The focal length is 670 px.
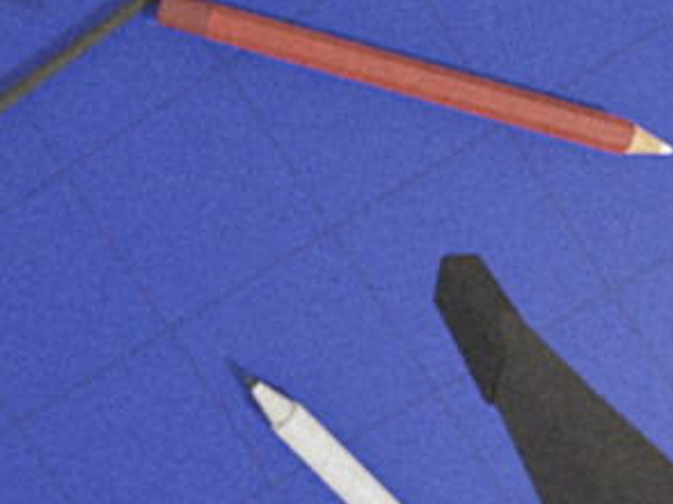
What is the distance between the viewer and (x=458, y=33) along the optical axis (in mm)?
193

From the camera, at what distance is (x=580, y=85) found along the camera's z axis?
0.658 feet

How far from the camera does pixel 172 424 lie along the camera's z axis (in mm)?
213

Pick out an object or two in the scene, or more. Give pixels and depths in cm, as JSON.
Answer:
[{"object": "pencil", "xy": [406, 76], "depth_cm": 18.5}]

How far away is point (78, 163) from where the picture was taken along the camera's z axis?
0.189 metres

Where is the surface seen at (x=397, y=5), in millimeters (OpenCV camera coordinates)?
(17, -70, 188)

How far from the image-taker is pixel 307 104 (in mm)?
193

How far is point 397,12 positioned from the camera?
7.44 inches

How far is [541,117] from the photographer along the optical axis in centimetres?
19.2

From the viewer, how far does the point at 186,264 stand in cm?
20.1
